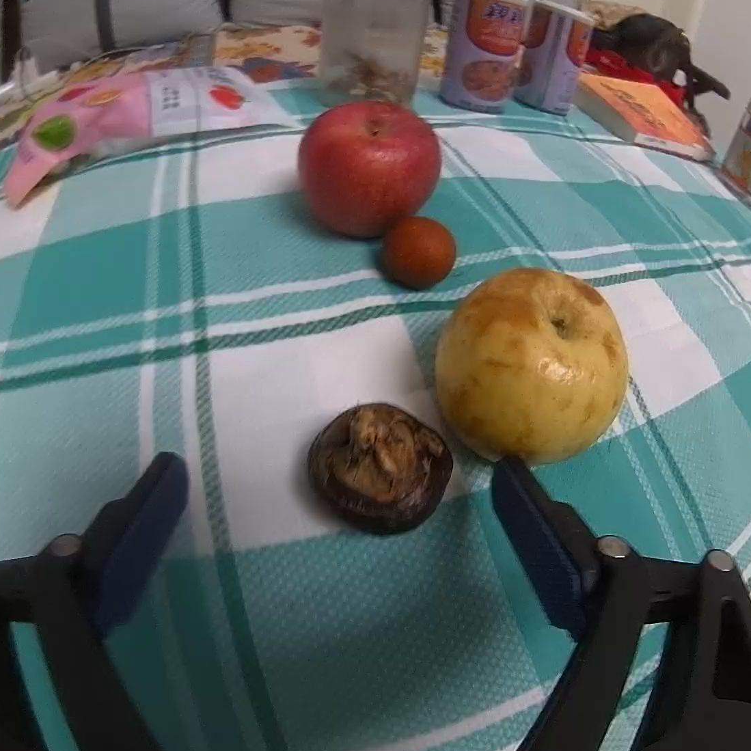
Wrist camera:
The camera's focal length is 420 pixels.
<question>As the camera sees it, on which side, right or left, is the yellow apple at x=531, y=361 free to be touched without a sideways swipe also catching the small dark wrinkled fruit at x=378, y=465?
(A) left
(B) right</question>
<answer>B</answer>
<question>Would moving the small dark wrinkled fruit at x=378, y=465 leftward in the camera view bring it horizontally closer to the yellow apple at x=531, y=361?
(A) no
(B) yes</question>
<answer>A</answer>
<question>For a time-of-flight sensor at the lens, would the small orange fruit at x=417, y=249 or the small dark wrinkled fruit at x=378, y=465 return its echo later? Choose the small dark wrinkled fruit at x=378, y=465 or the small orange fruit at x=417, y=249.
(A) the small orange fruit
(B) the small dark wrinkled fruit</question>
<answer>A</answer>
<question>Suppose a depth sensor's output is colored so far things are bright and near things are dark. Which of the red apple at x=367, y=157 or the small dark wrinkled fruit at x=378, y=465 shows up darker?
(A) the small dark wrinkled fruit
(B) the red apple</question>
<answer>A</answer>
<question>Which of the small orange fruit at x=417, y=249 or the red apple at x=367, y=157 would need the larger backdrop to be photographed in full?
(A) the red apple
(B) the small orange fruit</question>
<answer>A</answer>
